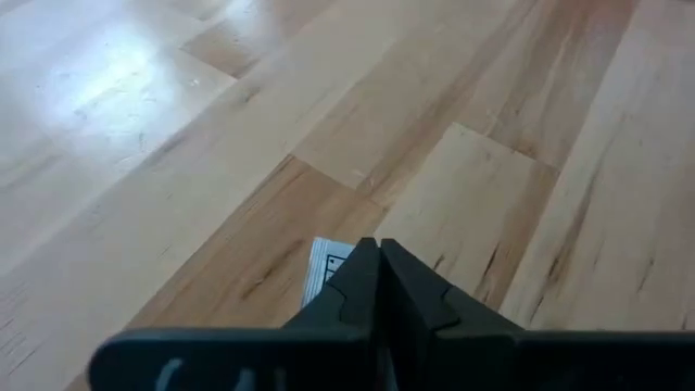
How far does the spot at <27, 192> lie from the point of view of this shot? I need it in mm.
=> Approximately 108 mm.
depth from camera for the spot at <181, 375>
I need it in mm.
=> 34 mm or so.
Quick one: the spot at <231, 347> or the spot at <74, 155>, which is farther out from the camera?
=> The spot at <74, 155> is further.
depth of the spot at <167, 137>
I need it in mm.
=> Roughly 119 mm.
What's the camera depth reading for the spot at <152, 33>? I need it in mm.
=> Depth: 144 mm.
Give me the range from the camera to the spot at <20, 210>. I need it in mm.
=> It's roughly 105 mm from the lens.
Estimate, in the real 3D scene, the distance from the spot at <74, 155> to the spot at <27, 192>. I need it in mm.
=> Estimated: 17 mm.
